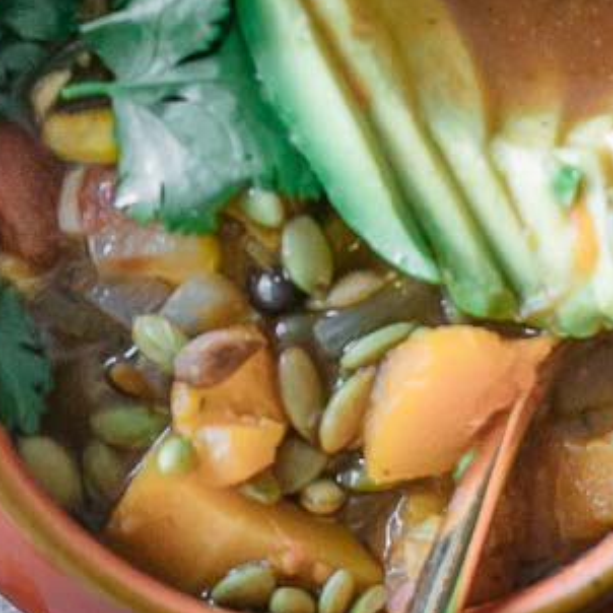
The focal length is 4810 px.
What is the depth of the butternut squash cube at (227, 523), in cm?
61.2
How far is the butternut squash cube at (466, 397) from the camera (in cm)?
60.8
